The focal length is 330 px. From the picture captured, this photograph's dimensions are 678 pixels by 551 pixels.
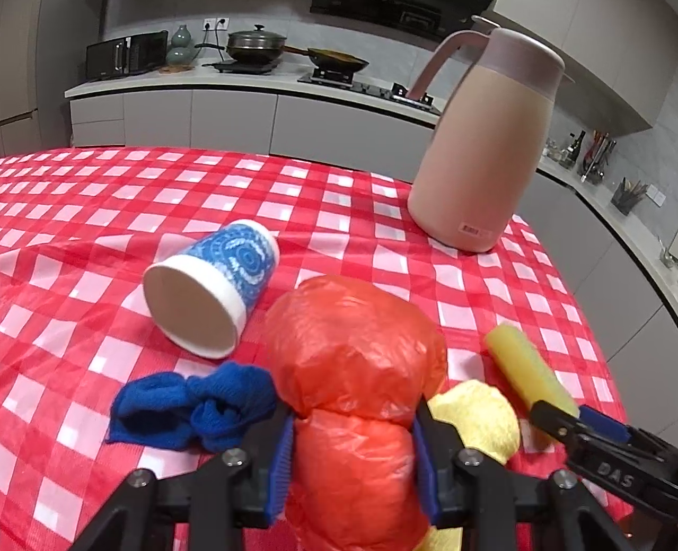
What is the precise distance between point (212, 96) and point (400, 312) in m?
1.629

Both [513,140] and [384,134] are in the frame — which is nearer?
[513,140]

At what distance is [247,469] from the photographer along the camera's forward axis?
0.231 feet

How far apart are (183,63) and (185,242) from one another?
6.309 feet

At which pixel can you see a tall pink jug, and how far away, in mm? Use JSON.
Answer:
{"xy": [487, 136], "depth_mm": 283}

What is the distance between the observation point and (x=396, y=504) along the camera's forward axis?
77 millimetres

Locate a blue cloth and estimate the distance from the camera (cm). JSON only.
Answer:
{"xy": [197, 412], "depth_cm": 13.1}

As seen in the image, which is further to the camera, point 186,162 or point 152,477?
point 186,162

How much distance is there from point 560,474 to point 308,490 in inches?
2.97

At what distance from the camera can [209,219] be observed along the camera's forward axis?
314 millimetres

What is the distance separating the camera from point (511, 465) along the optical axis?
6.97 inches

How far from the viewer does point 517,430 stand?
0.487 feet

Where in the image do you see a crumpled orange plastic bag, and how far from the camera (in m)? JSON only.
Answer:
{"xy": [356, 376], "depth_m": 0.096}

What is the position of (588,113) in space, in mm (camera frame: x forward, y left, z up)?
(1595, -1747, 1236)

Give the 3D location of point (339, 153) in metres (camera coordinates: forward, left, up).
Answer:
(1.530, 0.001, 0.606)

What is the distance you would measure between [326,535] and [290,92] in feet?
5.255

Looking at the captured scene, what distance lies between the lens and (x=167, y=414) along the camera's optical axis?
0.480ft

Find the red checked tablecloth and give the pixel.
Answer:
[68,227]

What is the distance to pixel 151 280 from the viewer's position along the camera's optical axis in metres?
0.177

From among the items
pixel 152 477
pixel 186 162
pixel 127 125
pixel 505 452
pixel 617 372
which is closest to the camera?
pixel 152 477

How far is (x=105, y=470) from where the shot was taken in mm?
125

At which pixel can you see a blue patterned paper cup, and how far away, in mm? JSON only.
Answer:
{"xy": [211, 291], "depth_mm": 167}

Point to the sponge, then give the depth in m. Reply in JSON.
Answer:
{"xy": [529, 370], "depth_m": 0.206}
